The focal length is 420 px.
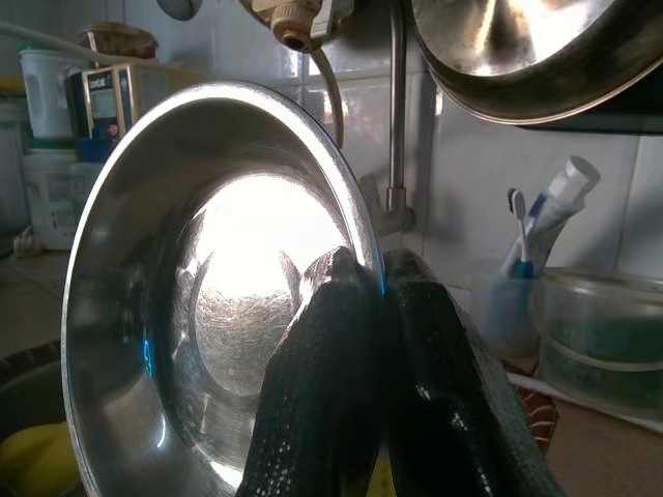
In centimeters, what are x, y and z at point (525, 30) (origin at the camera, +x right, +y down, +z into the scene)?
(15.1, -16.6, 32.5)

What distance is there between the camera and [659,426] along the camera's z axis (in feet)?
0.95

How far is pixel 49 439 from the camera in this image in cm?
35.0

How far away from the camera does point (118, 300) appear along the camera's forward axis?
0.19m

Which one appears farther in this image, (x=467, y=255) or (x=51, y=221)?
(x=51, y=221)

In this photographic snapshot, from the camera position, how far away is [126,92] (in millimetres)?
511

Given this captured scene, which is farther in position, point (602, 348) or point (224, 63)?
point (224, 63)

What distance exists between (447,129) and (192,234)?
0.35 meters

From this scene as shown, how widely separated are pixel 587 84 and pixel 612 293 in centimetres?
16.4

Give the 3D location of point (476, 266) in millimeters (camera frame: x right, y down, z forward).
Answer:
(160, 27, 465)

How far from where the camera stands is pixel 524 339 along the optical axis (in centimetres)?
38.9

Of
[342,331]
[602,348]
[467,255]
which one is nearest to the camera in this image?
[342,331]

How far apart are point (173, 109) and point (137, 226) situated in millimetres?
66

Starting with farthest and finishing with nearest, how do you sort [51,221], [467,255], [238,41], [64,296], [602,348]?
[51,221], [238,41], [467,255], [602,348], [64,296]

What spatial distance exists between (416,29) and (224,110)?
0.34 metres

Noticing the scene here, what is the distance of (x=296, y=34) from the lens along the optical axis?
0.32 metres

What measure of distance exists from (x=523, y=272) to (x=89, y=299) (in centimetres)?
33.7

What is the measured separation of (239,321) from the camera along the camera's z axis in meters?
0.16

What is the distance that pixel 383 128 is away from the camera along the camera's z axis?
0.50 meters

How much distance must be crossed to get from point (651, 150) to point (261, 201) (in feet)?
1.20

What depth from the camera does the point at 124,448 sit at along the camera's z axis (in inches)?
6.73

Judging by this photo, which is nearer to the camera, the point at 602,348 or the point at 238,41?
the point at 602,348

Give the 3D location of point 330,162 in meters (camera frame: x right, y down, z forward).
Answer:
(0.000, -0.018, 0.096)
